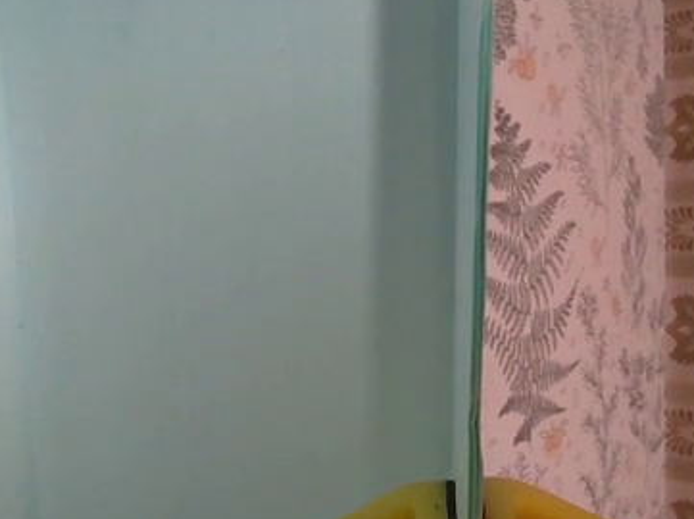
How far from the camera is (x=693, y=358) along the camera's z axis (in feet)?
1.620

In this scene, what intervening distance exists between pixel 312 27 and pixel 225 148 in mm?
30

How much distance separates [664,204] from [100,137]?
1.316 feet

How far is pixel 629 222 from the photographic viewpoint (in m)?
0.432

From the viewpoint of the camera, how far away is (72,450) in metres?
0.177

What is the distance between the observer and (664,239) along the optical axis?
470 mm

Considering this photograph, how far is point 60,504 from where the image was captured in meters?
0.181

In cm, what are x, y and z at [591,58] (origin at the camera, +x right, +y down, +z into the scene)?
(13.5, -11.1, 39.8)

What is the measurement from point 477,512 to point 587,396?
339mm

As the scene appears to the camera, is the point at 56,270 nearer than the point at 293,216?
No

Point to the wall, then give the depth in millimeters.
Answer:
[216,160], 147 millimeters

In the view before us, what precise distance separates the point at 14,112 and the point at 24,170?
0.042 ft

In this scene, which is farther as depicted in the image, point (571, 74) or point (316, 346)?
point (571, 74)

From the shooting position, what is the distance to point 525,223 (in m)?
0.348

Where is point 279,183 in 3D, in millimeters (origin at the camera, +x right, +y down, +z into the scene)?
(-12, -14, 138)

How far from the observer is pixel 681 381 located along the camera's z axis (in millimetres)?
499

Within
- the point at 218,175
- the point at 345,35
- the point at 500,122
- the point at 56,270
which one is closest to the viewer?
the point at 345,35

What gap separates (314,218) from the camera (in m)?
0.133
